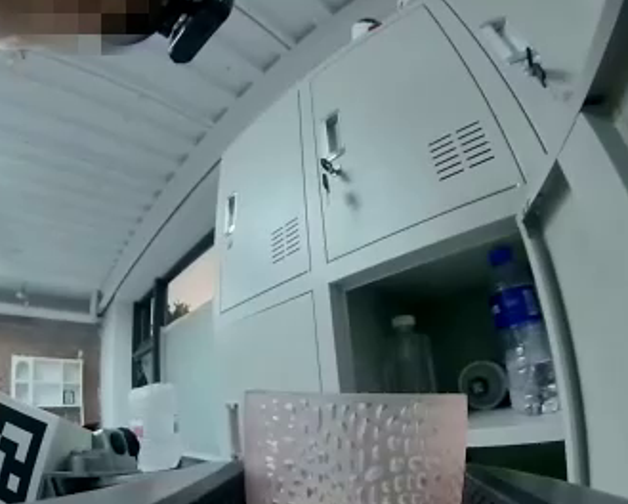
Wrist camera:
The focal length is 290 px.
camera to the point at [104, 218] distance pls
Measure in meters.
2.472 metres.

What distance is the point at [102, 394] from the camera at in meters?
3.150 metres.

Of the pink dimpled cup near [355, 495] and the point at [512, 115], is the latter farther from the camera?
Yes.

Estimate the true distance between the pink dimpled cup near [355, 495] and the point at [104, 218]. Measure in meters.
3.130 metres.

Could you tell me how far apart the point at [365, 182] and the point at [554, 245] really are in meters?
0.251 metres.

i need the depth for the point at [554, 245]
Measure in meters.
0.201 metres.

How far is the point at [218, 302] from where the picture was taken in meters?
0.583 metres.

